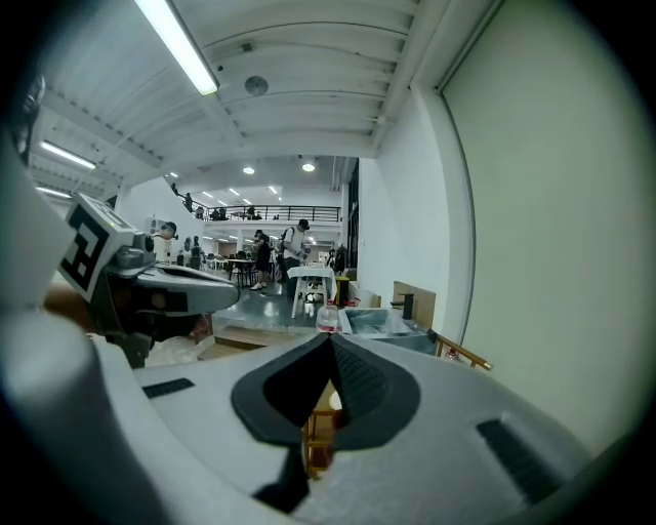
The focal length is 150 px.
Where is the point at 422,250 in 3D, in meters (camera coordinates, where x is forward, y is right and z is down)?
(0.992, 0.646, -0.035)

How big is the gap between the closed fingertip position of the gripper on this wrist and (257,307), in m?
2.905

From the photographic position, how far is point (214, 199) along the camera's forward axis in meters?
5.832

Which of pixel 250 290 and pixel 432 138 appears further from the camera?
pixel 250 290

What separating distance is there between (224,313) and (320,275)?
169.2 centimetres

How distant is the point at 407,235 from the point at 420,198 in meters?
0.330

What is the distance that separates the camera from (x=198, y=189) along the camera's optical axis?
5.201m

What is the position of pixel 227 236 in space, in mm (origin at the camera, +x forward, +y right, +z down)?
(5890, -4522, -838)

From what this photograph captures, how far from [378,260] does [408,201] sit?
91.4 centimetres

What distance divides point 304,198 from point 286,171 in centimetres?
132.4

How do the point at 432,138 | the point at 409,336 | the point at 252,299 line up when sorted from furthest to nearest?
the point at 252,299 > the point at 432,138 > the point at 409,336

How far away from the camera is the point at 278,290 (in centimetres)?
379.2

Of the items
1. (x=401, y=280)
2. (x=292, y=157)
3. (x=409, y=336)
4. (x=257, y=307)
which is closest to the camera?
(x=409, y=336)

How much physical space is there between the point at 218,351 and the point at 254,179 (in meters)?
6.151

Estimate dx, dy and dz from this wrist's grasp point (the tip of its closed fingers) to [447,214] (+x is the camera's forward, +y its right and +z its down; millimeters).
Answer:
(628, 664, -284)

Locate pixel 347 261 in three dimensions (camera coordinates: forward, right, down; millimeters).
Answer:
(5576, 609, 230)

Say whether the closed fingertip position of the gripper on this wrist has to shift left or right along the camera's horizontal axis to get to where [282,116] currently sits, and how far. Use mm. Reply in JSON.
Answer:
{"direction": "left", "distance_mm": 614}

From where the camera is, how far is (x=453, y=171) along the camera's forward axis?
728 millimetres

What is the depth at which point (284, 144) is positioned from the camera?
1.838 m

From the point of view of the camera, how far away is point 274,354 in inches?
2.83

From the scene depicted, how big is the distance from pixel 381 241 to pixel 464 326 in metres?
1.329

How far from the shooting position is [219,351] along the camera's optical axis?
1.329 meters

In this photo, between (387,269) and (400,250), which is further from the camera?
(387,269)

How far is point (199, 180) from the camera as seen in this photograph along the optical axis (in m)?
5.137

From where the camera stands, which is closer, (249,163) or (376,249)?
(376,249)

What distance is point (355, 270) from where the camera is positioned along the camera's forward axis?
3.630 m

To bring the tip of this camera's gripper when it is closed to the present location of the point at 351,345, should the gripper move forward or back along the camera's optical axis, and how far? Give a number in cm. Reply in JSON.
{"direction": "back", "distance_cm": 1.8}
